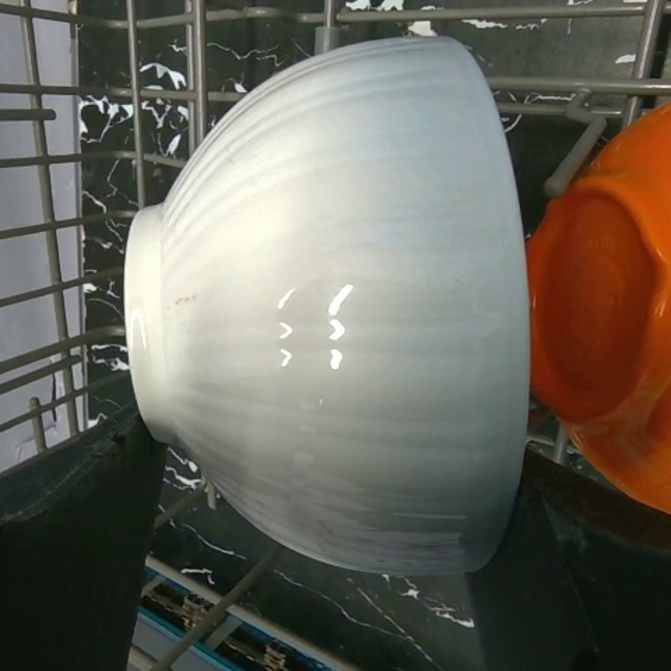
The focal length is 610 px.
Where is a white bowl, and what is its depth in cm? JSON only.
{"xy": [327, 273], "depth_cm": 8.7}
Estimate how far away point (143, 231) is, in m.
0.112
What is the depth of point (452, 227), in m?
0.084
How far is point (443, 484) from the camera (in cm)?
9.0
